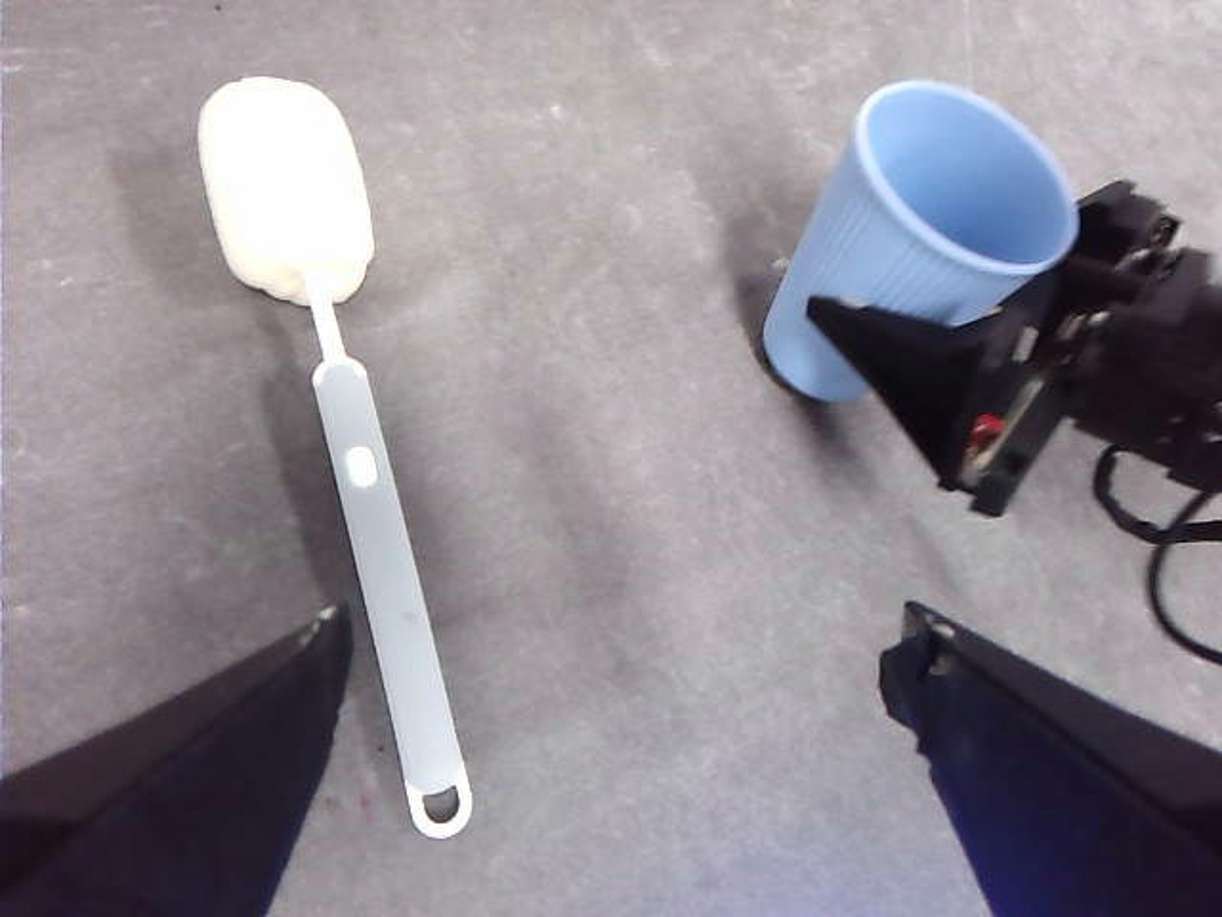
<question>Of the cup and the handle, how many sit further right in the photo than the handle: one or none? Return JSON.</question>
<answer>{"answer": "one"}</answer>
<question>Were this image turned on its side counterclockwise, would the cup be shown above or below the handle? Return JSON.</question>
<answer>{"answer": "above"}</answer>
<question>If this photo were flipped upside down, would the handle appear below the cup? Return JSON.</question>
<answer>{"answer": "no"}</answer>
